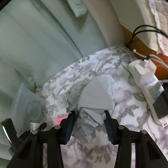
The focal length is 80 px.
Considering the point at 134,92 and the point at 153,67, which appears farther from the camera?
the point at 134,92

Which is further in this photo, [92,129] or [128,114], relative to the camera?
[128,114]

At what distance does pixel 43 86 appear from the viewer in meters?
0.457

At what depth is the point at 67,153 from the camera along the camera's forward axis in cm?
16.5

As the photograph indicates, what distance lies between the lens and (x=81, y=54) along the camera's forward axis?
0.340 meters

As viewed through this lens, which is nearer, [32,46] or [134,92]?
[134,92]

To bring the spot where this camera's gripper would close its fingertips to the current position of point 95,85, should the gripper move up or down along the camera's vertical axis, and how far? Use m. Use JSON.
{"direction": "up", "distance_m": 0.045}

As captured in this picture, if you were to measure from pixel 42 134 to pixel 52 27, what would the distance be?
295 mm

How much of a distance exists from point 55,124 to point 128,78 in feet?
0.940

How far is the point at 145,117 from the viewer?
0.125m

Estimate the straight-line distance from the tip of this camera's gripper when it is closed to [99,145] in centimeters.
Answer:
10.4

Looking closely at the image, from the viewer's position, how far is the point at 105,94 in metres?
0.116

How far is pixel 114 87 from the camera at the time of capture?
20.8cm

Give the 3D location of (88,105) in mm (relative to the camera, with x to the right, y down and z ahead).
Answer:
(5, 28, 101)

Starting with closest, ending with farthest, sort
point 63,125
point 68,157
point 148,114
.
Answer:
point 63,125
point 148,114
point 68,157

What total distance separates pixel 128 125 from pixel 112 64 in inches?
7.81

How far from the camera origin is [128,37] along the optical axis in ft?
0.689

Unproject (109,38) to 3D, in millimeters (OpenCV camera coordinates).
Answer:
(104, -192, 277)

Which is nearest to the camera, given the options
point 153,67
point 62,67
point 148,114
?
point 153,67

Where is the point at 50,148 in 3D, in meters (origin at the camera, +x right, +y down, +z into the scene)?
(-0.029, 0.051, 0.044)

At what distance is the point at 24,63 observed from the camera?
298 mm

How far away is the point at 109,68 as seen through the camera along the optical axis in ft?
0.824

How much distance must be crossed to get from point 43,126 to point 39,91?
0.331 metres

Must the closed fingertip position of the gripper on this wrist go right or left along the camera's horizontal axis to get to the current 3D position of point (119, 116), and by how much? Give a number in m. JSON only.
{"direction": "right", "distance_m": 0.077}

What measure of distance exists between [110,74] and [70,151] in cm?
26.7

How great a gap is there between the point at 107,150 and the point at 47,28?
0.393 meters

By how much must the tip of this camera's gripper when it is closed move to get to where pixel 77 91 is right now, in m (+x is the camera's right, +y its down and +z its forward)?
(-0.017, -0.035, 0.009)
